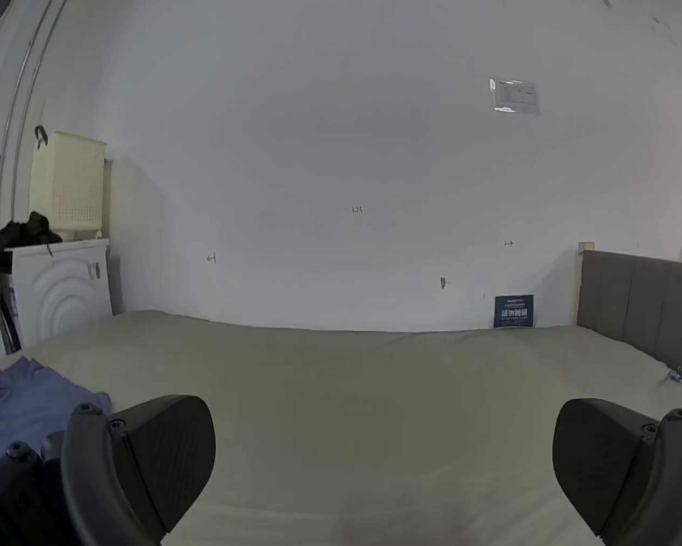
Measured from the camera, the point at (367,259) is 117.4 centimetres away.
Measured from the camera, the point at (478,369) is 75.1 centimetres away.
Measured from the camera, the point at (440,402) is 61.9 centimetres away.
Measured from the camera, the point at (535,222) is 105.1 centimetres away.
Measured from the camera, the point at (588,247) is 94.9 centimetres away.
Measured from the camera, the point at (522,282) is 108.9 centimetres away.
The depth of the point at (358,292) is 119.5 centimetres.
